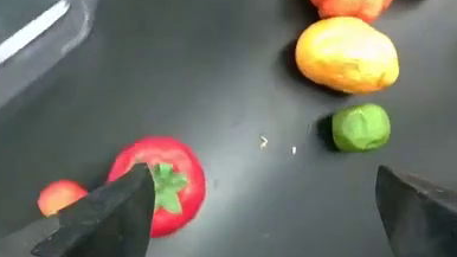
How far ahead of the fingertips, along the approach axis, is the red toy tomato at pixel column 160, row 152? Round it.
Answer: 14 centimetres.
How far apart sideways are the gripper tips and the red toy tomato at pixel column 160, row 152, and in what direction? Round it.
Answer: 6 centimetres left.
